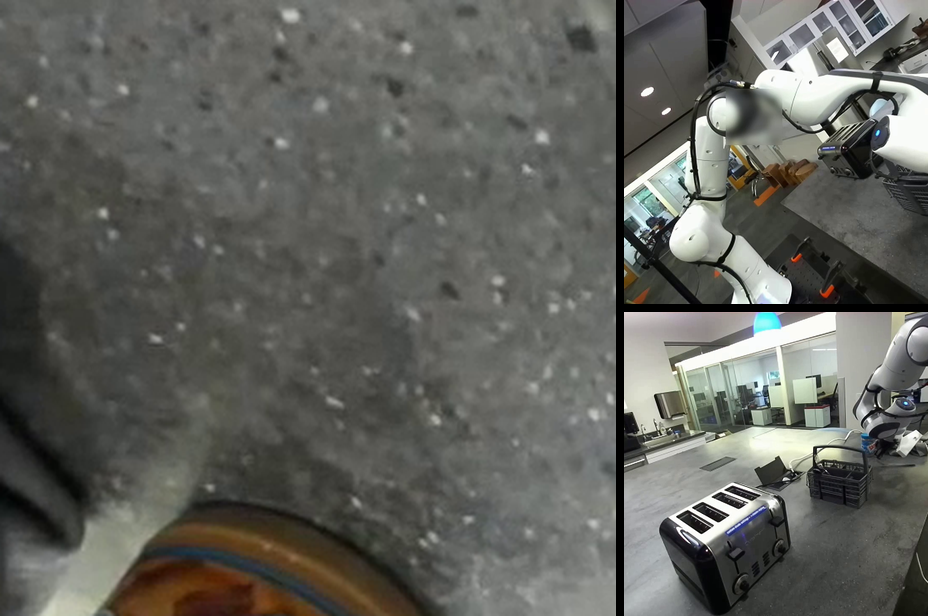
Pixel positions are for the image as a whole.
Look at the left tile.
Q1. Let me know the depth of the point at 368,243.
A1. Looks like 259 millimeters.

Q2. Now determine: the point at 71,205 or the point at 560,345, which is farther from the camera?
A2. The point at 71,205, by depth.

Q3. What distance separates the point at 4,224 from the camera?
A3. Its depth is about 309 millimeters.

